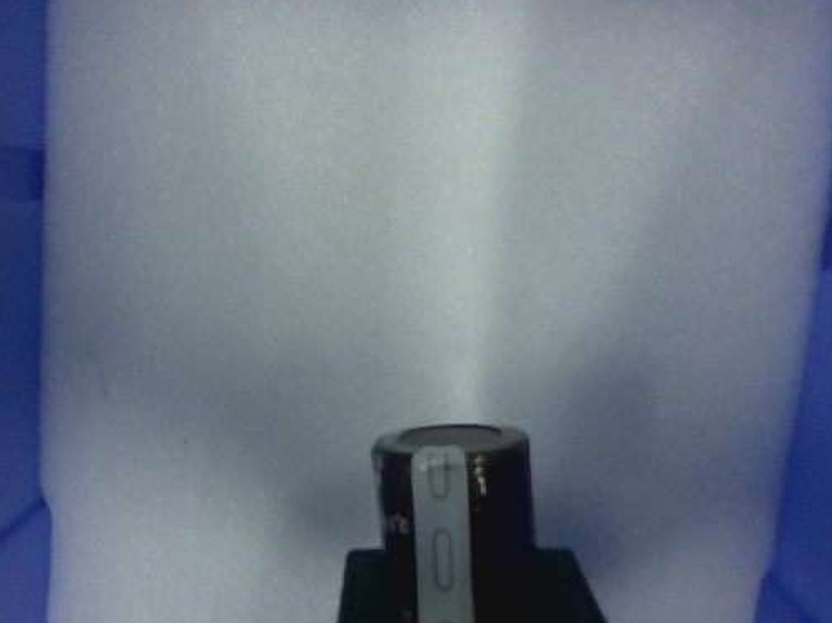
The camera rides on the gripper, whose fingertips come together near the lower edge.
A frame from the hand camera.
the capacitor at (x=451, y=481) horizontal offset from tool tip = Left: 0.003 m.
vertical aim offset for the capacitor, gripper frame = Up: 0.031 m.
